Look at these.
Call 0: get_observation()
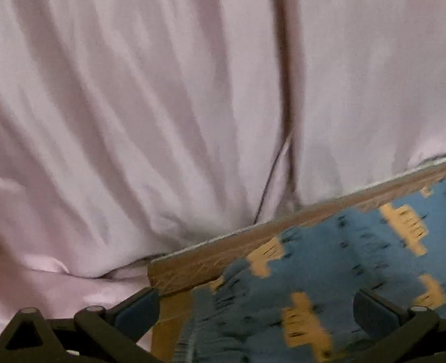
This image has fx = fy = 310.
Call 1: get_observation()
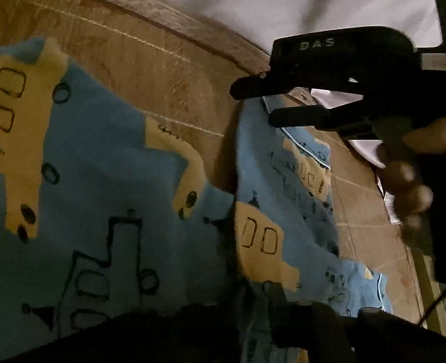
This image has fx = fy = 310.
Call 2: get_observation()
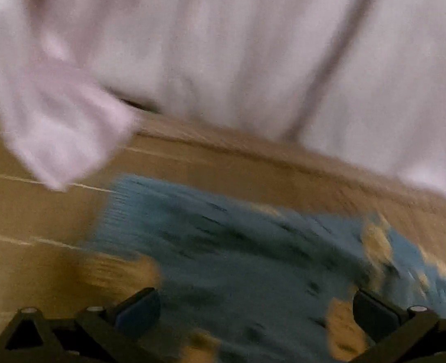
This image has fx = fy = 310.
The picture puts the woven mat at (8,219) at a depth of 19.2 cm.
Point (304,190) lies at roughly 32.8 cm from the camera.
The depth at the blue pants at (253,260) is 21.3 cm.
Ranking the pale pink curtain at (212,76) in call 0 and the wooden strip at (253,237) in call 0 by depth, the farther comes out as the wooden strip.
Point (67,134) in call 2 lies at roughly 24.1 cm from the camera.
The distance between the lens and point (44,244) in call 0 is 25.3 cm.
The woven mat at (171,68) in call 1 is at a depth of 20.4 cm.
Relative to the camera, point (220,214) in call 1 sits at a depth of 16.7 cm.
